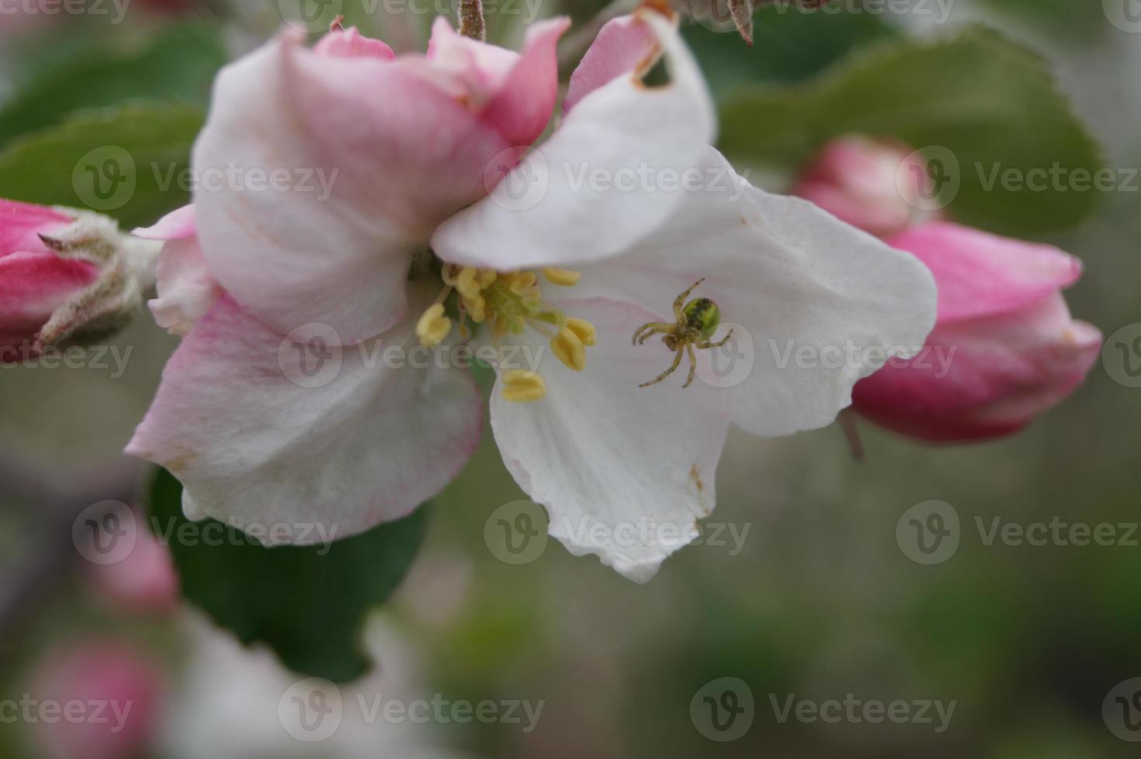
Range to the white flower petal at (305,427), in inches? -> 3 in
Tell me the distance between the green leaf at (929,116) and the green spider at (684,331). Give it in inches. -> 2 in
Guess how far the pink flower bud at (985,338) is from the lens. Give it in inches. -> 4 in
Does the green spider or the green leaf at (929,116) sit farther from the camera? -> the green leaf
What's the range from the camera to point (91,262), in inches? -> 4 in
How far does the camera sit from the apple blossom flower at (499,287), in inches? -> 4 in
